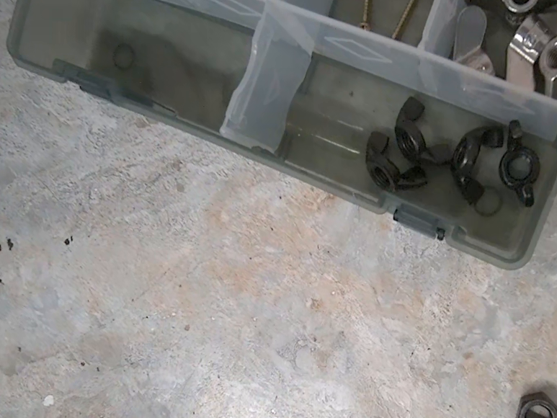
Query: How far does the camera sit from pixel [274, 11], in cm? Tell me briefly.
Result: The range from the camera to pixel [274, 11] is 25.0 cm.
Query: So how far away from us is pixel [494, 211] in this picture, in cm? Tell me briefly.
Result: In camera coordinates, pixel [494, 211] has a depth of 24.5 cm.
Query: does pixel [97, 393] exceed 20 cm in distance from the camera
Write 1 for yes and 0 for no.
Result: 1
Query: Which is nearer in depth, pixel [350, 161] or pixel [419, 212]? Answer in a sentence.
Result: Of pixel [350, 161] and pixel [419, 212], the shallower in depth is pixel [419, 212].
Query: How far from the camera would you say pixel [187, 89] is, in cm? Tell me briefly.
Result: The camera's distance to pixel [187, 89] comes out to 33.3 cm.
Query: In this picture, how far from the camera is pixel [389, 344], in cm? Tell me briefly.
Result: In camera coordinates, pixel [389, 344] has a depth of 26.6 cm.
